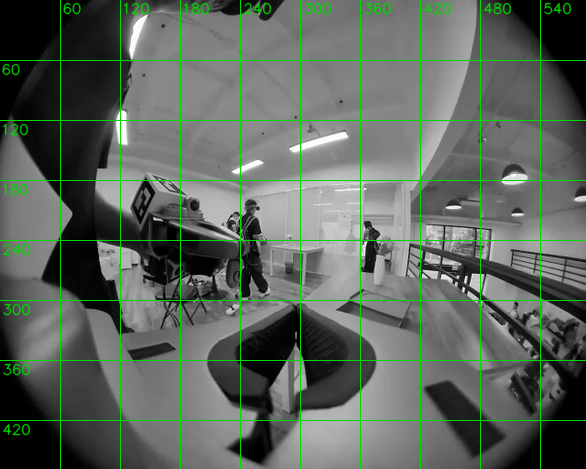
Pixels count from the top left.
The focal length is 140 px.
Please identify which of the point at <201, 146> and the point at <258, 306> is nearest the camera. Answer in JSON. {"value": "point at <258, 306>"}
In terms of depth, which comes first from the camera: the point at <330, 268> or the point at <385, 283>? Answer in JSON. {"value": "point at <385, 283>"}
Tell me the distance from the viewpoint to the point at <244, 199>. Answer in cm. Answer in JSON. {"value_cm": 523}
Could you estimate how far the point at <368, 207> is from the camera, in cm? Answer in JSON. {"value_cm": 368}
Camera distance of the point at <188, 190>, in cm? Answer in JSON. {"value_cm": 375}
